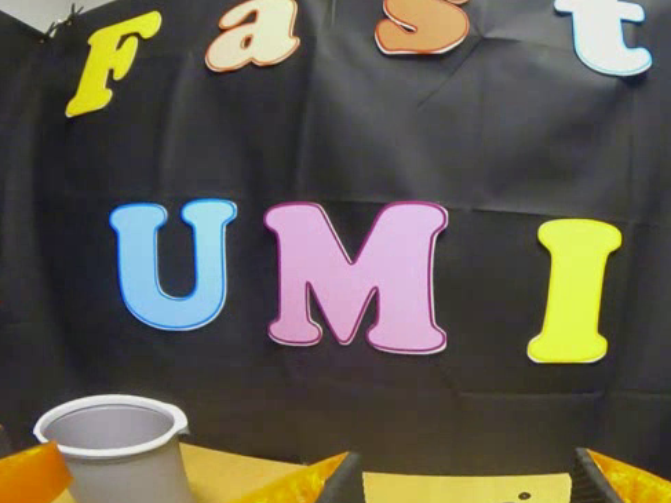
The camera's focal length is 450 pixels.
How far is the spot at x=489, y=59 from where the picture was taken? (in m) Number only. 0.780
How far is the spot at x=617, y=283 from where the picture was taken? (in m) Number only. 0.715
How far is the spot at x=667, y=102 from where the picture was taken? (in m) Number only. 0.690
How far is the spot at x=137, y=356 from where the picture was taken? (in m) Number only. 0.936
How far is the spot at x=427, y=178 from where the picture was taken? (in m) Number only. 0.799
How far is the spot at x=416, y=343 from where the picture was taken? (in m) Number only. 0.794
